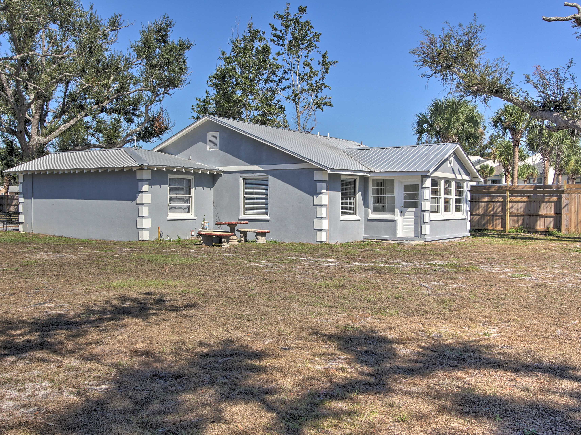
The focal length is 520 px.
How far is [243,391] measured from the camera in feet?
14.7

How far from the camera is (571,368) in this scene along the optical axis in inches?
201

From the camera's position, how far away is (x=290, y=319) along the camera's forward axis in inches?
276

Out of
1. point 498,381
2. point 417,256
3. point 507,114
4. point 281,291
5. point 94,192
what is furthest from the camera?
point 507,114

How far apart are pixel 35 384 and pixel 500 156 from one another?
38104 mm

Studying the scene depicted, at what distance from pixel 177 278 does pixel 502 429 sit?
744cm

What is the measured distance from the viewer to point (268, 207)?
18646mm

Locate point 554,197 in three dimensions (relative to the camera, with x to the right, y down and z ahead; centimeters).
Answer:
(1125, -87, 2201)

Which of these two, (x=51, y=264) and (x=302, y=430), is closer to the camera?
(x=302, y=430)

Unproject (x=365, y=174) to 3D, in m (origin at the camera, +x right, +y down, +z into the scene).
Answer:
(2.74, -1.55, 18.84)

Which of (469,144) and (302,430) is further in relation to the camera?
(469,144)

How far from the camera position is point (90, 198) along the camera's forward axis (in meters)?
19.3

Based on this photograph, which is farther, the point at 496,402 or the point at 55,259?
the point at 55,259

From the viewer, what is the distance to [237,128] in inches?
747

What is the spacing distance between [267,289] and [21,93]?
2653 cm

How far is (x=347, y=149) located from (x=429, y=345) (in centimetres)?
1709

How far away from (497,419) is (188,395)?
2.46 m

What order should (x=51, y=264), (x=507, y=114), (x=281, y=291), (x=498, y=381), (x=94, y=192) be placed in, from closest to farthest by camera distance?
(x=498, y=381), (x=281, y=291), (x=51, y=264), (x=94, y=192), (x=507, y=114)

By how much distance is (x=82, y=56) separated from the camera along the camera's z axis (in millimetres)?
30534

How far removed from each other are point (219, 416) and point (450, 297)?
225 inches

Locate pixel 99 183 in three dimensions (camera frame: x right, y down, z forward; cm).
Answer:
(-694, -125, 1895)

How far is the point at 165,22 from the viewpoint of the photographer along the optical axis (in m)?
34.7

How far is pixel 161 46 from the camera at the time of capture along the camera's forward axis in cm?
3450
